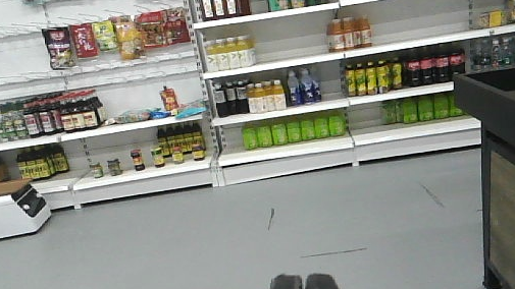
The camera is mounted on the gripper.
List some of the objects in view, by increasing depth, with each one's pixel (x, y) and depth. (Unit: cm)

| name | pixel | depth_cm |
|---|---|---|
| white store shelf | [326, 57] | 315.8 |
| white store shelf | [115, 128] | 319.5 |
| white store shelf | [364, 100] | 322.6 |
| white store shelf | [335, 104] | 323.0 |
| snack bag | [57, 40] | 327.0 |
| white store shelf | [189, 165] | 331.8 |
| white store shelf | [236, 156] | 335.8 |
| green bottle | [307, 125] | 338.6 |
| green bottle | [441, 104] | 341.2 |
| green bottle | [409, 106] | 341.4 |
| green bottle | [425, 106] | 341.7 |

